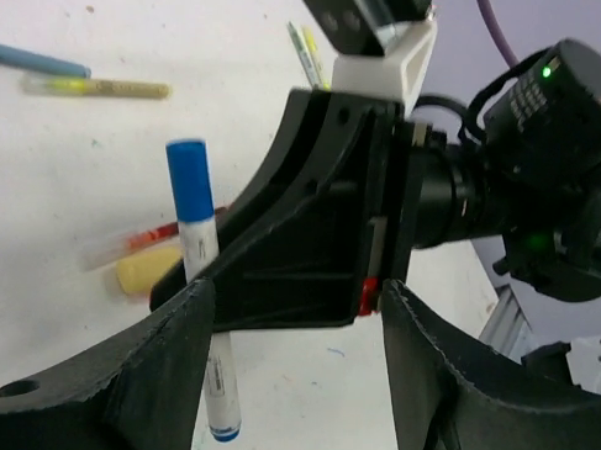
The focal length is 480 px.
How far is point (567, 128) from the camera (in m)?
0.21
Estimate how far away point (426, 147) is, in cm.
19.5
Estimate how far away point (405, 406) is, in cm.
10.9
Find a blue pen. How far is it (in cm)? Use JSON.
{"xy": [3, 51], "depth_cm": 31.0}
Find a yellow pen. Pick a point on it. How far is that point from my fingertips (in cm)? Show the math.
Where the fingertips would meet: pixel (304, 285), depth ≈ 14.8 cm
Yellow pen: pixel (103, 90), depth ≈ 36.1 cm
Ahead = object depth - fingertip depth = 36.1 - 14.8 = 21.3 cm
Right of the fingertips ≈ -16.4 cm
Down from the fingertips ≈ -11.1 cm
Distance = √(ahead² + right² + down²) = √(21.3² + (-16.4)² + (-11.1)²) = 29.1 cm
